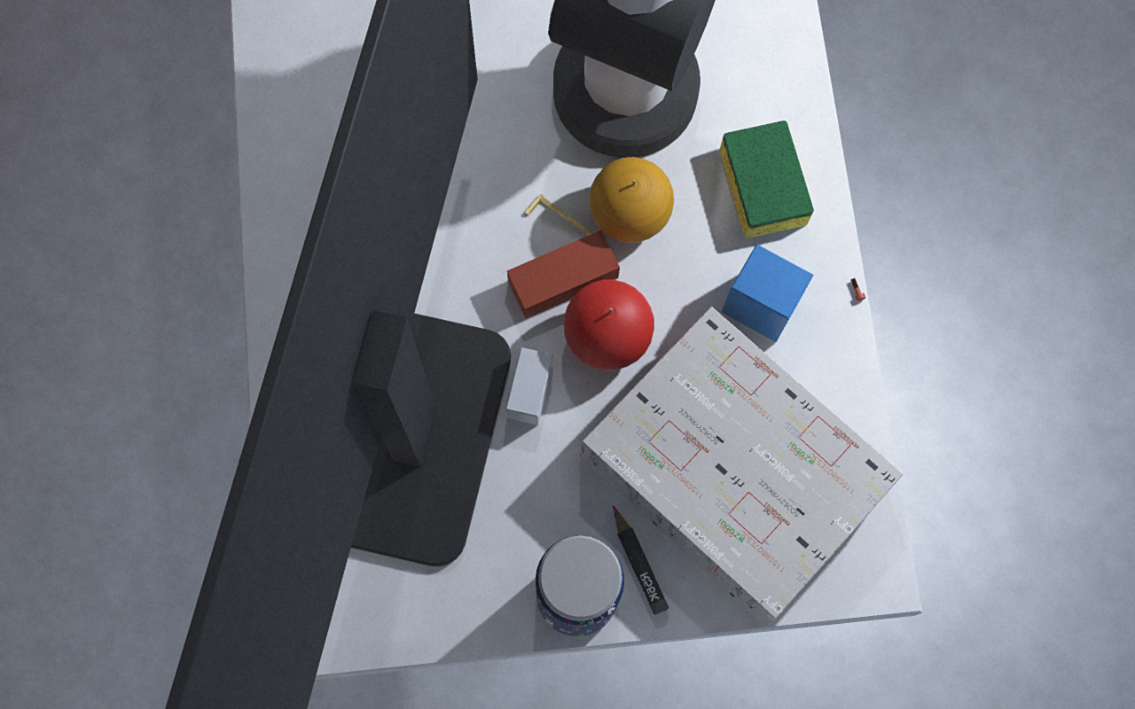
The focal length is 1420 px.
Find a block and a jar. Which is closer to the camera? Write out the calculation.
Block: at (529, 385), depth ≈ 125.1 cm
Jar: at (578, 585), depth ≈ 110.4 cm
Compare the depths: 110.4 < 125.1
Closer to the camera: jar
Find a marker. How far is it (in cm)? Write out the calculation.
Position in the image: (640, 564)
Edge pixels: (613, 506), (661, 612)
Size in pixels = √((661 - 613)² + (612 - 506)²) = 116 px
Actual size ≈ 10.1 cm
Distance from the camera = focal length × actual size / size in pixels = 1420 × 10.1 / 116 = 123.6 cm
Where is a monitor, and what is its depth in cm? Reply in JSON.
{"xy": [355, 384], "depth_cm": 99.8}
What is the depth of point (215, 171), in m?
2.305
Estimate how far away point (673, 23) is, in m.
1.156
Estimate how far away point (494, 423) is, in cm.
126.7
